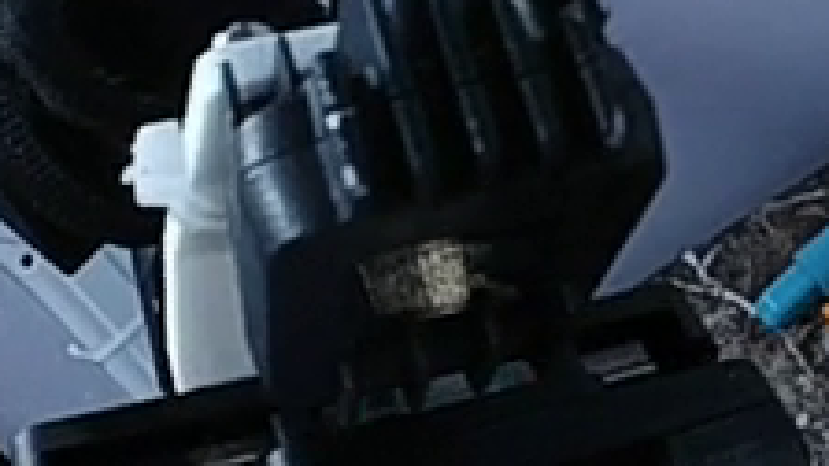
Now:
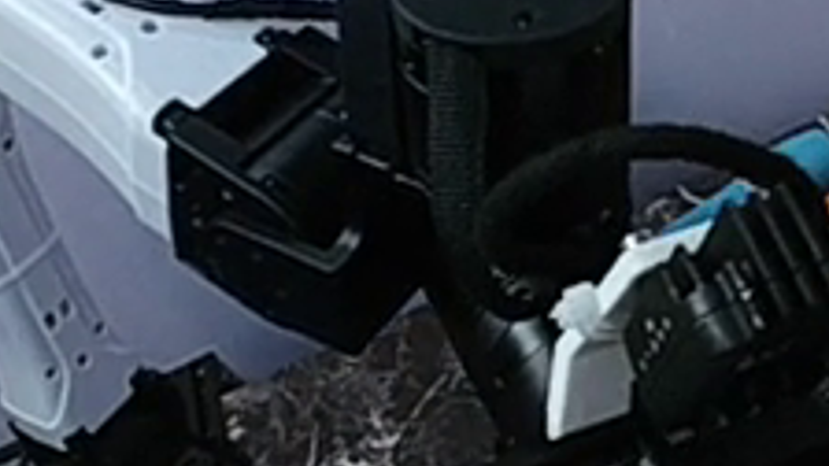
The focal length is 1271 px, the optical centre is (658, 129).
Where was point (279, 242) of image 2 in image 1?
moved
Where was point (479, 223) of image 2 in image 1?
moved
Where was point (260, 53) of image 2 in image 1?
moved
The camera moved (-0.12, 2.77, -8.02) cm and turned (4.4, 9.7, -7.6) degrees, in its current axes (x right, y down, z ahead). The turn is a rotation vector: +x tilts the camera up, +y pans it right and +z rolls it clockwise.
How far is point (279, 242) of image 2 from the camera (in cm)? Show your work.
In image 1: it moved, so can't triangulate
Estimated depth ≈ 34.1 cm
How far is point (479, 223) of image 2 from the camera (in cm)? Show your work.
In image 1: it moved, so can't triangulate
Estimated depth ≈ 30.1 cm
